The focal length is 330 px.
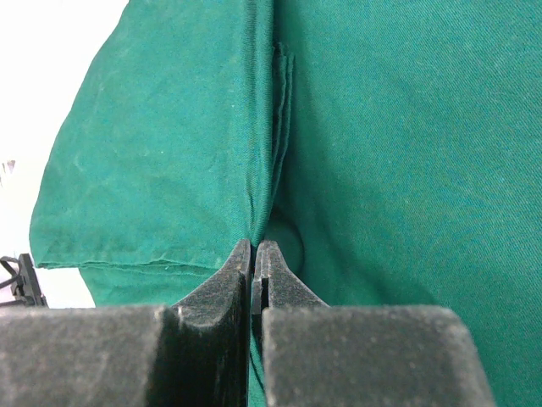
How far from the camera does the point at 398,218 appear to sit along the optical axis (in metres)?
0.123

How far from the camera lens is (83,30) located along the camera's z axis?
1.267 ft

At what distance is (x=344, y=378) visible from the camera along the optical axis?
30 mm

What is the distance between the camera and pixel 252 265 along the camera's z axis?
0.371 ft

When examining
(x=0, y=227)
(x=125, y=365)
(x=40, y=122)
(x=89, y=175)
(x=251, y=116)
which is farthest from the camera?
(x=0, y=227)

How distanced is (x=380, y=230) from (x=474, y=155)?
0.041m

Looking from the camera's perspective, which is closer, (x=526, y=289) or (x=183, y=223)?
(x=526, y=289)

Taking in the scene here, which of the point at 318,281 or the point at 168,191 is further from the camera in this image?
the point at 168,191

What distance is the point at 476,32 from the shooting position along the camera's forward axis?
0.106m

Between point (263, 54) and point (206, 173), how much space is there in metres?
0.065

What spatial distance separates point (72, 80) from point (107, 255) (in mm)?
287

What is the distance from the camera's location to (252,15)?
159 millimetres

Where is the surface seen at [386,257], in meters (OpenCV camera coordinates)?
(0.044, 0.020, 0.128)

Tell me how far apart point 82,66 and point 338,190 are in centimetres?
38.6

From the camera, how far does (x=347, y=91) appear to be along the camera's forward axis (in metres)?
0.136

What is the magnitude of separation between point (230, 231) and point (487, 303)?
0.109m

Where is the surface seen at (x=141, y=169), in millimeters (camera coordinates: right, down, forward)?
(-83, -23, 211)

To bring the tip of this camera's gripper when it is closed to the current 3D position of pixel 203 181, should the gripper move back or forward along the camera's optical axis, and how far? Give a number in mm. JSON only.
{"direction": "forward", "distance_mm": 28}

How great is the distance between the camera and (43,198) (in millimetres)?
291

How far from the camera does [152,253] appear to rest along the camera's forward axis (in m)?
0.205

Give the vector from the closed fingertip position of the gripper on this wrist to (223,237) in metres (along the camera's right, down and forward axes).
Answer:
(-0.019, -0.001, 0.023)

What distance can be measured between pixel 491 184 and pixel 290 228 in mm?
81

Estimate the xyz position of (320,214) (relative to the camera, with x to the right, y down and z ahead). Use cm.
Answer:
(2.1, 0.4, 14.9)

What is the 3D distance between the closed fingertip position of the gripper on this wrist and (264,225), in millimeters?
10

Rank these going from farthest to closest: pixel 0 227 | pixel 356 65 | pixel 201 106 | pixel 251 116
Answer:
pixel 0 227
pixel 201 106
pixel 251 116
pixel 356 65

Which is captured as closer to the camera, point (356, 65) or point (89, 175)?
point (356, 65)

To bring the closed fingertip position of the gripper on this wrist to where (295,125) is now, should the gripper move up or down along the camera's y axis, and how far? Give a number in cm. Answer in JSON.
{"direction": "up", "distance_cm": 5.5}
